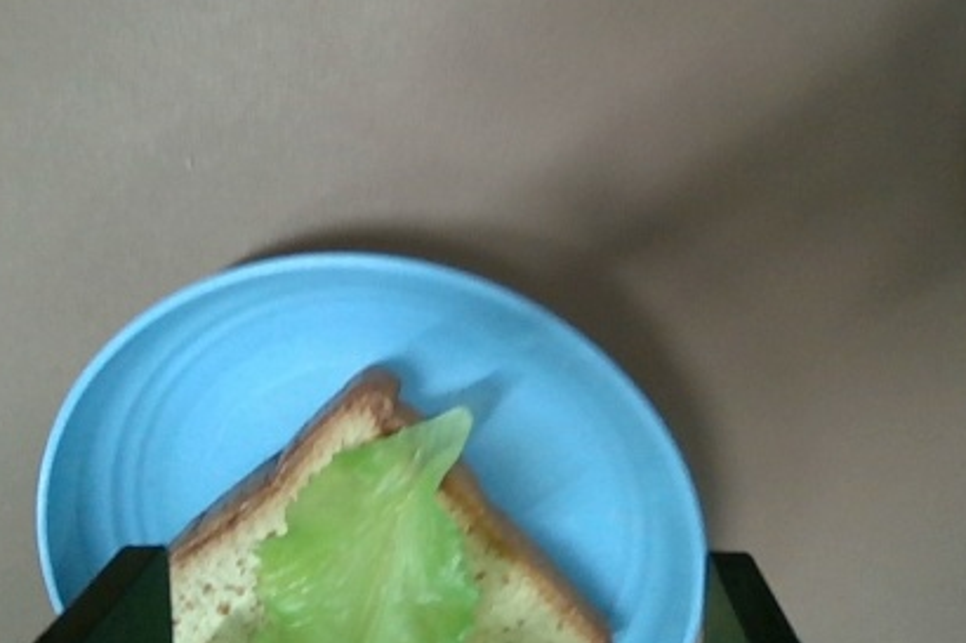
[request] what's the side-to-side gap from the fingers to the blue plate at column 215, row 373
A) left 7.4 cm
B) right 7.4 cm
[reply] A
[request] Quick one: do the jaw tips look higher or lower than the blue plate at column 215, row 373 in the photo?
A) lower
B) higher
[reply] A
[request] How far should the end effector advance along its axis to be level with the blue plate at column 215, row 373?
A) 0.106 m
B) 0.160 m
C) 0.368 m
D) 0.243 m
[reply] A
